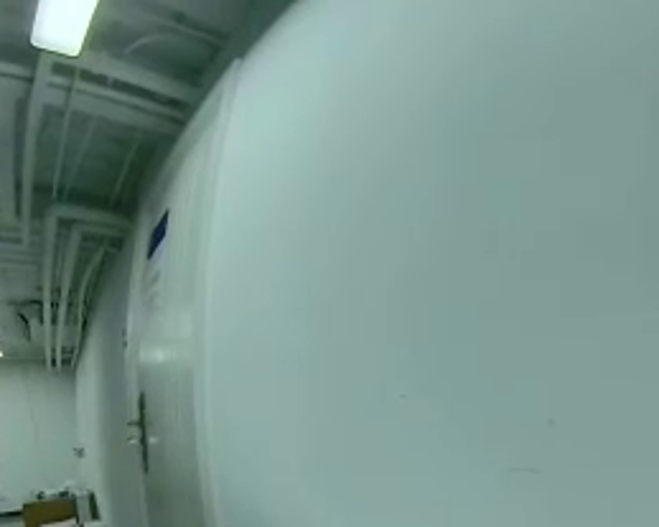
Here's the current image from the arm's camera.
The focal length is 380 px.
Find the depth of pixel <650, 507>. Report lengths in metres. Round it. Roughly 0.19 metres.
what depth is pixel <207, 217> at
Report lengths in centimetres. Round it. Roughly 113 centimetres.
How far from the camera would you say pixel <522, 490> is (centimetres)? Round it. Roughly 28 centimetres.
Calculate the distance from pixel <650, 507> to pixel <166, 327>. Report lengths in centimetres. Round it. Roughly 139 centimetres.
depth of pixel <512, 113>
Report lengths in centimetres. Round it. Roughly 42 centimetres.
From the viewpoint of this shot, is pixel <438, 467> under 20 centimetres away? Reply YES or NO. NO.
